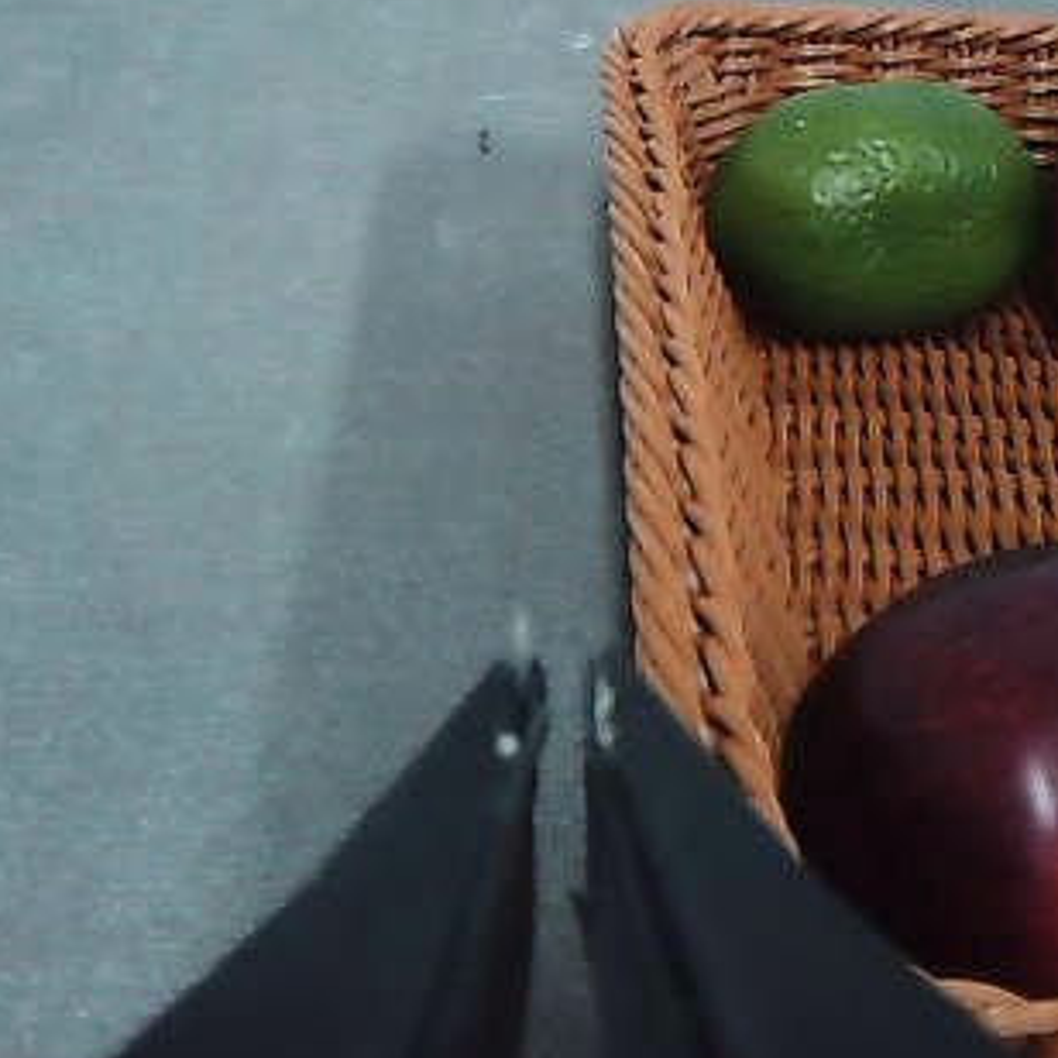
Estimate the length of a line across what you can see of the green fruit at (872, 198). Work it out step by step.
Actual size ≈ 5.7 cm
Endpoints: (860, 83), (888, 336)
Size in pixels = √((888 - 860)² + (336 - 83)²) = 255 px
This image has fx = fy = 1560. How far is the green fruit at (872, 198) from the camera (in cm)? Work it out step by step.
Depth = focal length × actual size / size in pixels = 1560 × 5.7 / 255 = 34.9 cm
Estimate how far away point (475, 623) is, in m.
0.298
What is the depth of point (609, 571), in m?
0.311
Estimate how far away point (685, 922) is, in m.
0.086
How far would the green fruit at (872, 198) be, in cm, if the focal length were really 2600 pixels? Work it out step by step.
Depth = focal length × actual size / size in pixels = 2600 × 5.7 / 255 = 58.1 cm
